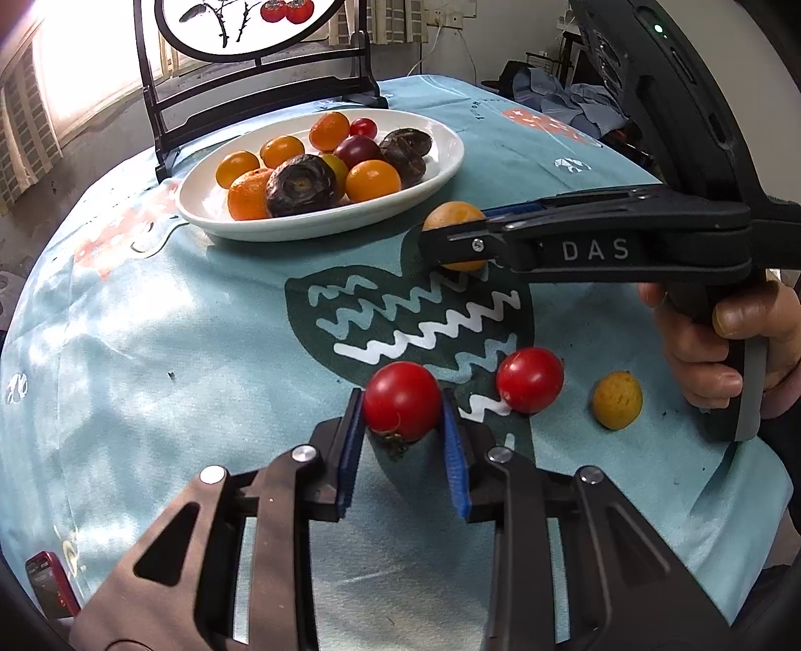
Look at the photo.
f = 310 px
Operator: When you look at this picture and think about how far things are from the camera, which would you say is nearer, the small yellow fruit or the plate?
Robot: small yellow fruit
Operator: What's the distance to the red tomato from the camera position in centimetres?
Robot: 10.4
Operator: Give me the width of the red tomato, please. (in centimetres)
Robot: 3.1
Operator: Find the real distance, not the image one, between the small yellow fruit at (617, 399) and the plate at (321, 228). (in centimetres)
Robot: 17.7
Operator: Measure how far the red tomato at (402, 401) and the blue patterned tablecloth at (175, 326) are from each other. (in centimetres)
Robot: 14.5
